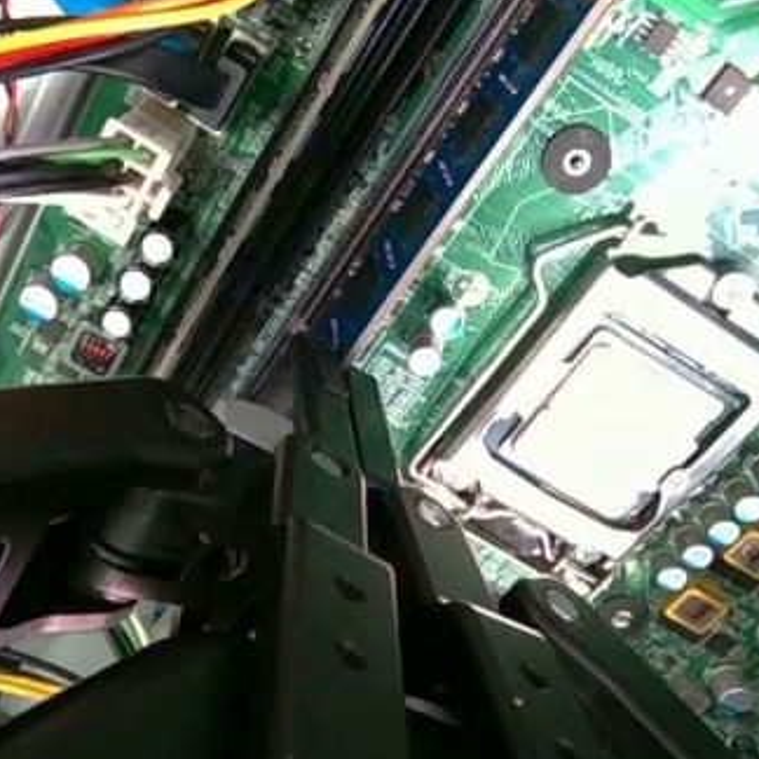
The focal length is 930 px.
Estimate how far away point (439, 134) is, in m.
0.163
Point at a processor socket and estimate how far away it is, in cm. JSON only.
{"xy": [626, 397], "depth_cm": 18.1}
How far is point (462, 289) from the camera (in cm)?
17.8
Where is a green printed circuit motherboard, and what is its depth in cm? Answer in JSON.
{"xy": [659, 258], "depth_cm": 17.1}
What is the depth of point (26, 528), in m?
0.100
